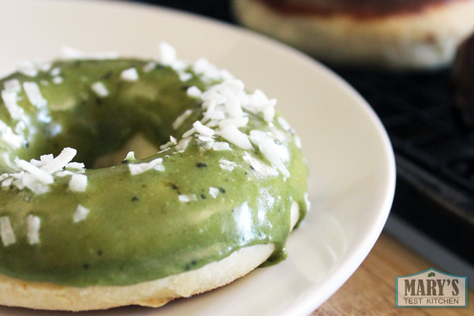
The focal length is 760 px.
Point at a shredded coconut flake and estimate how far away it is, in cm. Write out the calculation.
Pixel: (34, 171)
Edge pixels: (14, 159), (52, 182)
Apparent size = sqrt((52 - 14)^2 + (182 - 159)^2) = 44 px
Real size ≈ 1.0 cm
Depth = focal length * real size / apparent size = 760 * 1.0 / 44 = 17.3 cm
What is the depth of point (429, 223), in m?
0.222
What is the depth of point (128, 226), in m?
0.167
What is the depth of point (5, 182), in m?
0.174
